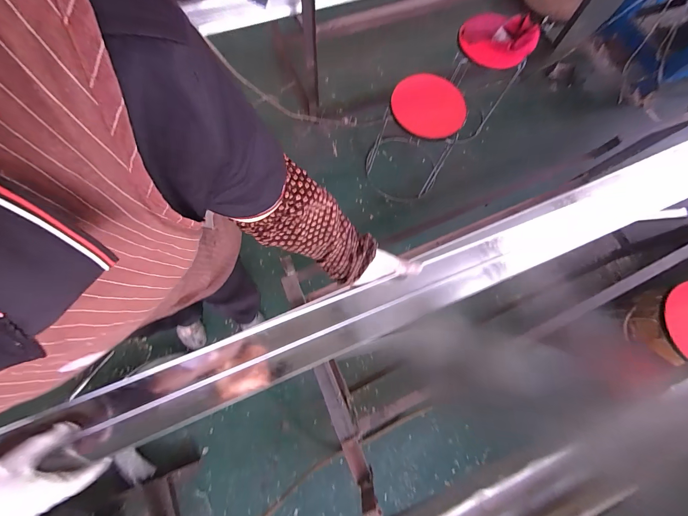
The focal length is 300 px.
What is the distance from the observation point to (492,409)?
1215 mm

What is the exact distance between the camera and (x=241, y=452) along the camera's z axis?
3.827 ft

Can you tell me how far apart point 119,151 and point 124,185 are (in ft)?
0.065

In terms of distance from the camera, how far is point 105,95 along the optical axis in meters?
0.131

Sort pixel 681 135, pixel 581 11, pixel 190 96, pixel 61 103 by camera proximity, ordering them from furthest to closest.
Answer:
pixel 581 11
pixel 681 135
pixel 190 96
pixel 61 103

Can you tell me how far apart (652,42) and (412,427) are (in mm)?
2607

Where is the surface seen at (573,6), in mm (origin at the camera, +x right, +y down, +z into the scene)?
(1264, -1385, 1675)

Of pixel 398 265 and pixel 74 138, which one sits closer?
pixel 74 138

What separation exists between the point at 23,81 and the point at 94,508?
149.6 centimetres

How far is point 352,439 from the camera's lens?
691 millimetres

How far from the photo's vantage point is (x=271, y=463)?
1163 millimetres

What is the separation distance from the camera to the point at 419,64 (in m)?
1.558

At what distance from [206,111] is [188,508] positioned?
142.8 cm

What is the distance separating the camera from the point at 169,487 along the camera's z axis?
1.106 m

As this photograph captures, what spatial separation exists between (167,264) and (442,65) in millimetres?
1789

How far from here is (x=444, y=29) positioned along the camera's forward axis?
4.408ft

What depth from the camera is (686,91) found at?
1.741 metres

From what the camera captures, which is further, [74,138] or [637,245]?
[637,245]

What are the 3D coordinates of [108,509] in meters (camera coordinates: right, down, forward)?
(-0.813, 0.867, 1.048)

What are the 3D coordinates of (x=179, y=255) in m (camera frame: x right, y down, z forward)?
(-0.140, -0.003, 0.259)

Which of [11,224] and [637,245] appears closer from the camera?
[11,224]

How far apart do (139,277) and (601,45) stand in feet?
8.138

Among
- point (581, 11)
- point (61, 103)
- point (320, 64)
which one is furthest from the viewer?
point (581, 11)
